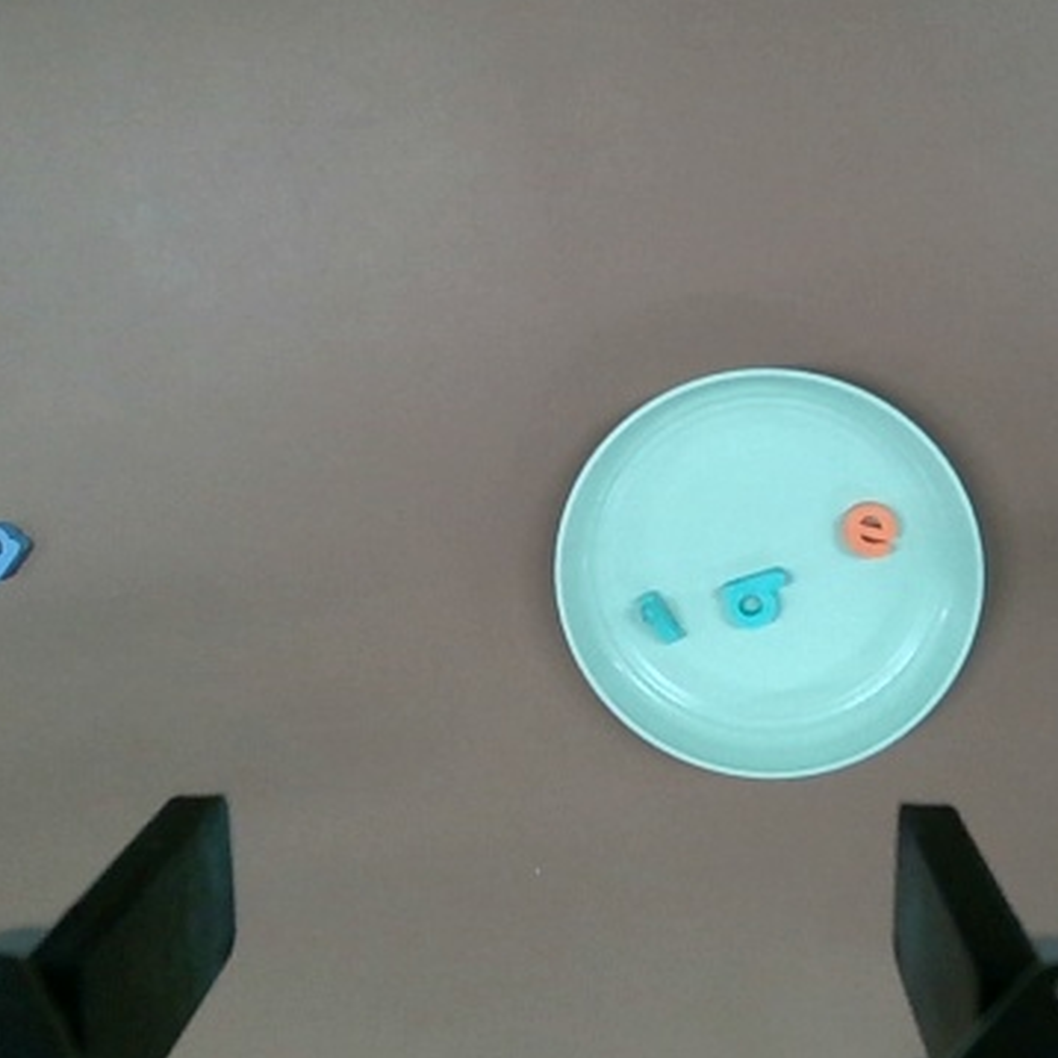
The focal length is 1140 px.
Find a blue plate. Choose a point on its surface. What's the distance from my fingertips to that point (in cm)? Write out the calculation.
Where the fingertips would meet: at (574, 829), depth: about 16.4 cm
Blue plate: at (770, 632), depth: about 55.5 cm
Ahead = object depth - fingertip depth = 55.5 - 16.4 = 39.1 cm
Right of the fingertips: about 6.9 cm
Down from the fingertips: about 4.6 cm
Distance = sqrt(ahead^2 + right^2 + down^2) = sqrt(39.1^2 + 6.9^2 + 4.6^2) = 40.0 cm
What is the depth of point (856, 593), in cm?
54.7
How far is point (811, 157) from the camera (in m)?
0.521
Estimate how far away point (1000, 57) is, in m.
0.505
